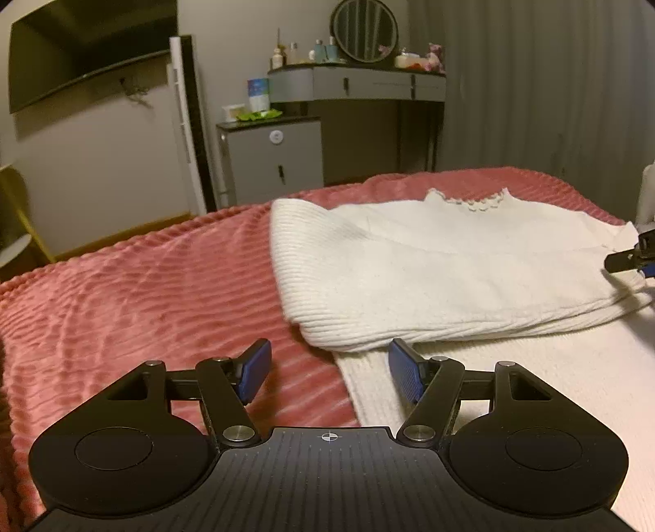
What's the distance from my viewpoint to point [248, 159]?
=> 111.5 centimeters
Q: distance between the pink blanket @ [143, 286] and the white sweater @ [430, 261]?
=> 24.3 centimeters
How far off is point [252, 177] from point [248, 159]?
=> 7.8 centimeters
